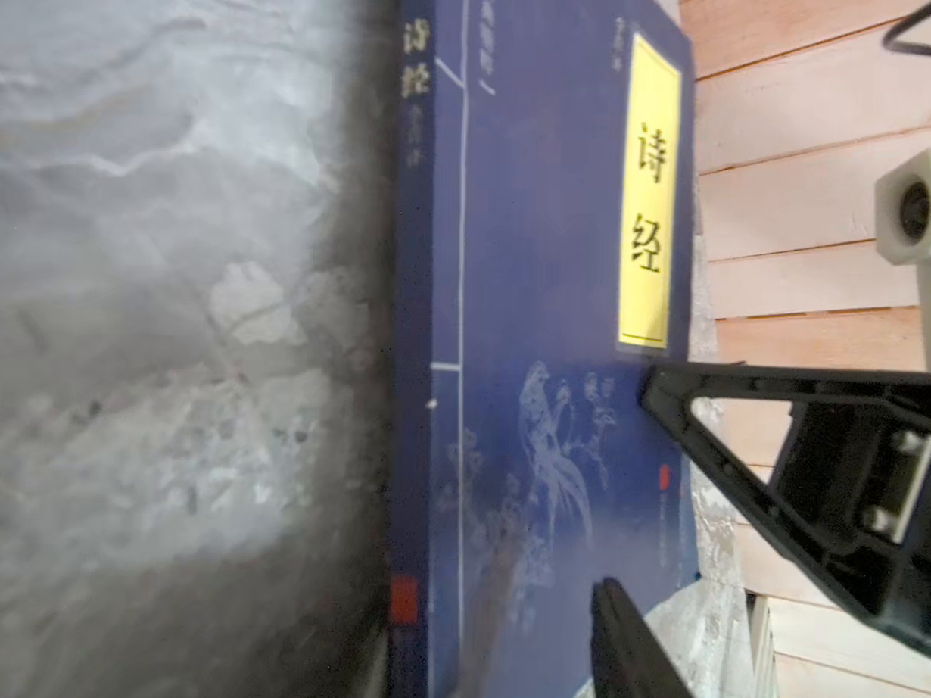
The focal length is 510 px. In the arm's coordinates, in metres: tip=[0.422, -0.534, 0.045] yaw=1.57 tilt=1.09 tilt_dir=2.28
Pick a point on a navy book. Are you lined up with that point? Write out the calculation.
Navy book: at (545, 169)
Spot straight below the gripper: (485, 598)
Offset right in the image ≈ 0.015 m
Offset up in the image ≈ 0.085 m
Image right, in the arm's axes = (cos(yaw), sin(yaw)) = (cos(1.57), sin(1.57)) = (0.001, 1.000)
Image up, in the arm's axes = (-sin(yaw), cos(yaw)) = (-1.000, 0.001)
Move = offset right × image right + offset up × image up = 0.015 × (0.001, 1.000) + 0.085 × (-1.000, 0.001) = (-0.085, 0.015) m
New position = tip + move = (0.422, -0.534) + (-0.085, 0.015) = (0.337, -0.519) m
Length of the move = √((-0.085)² + 0.015²) = 0.086 m
Lined up (within 0.02 m)? 0.086 ≥ 0.02, so no
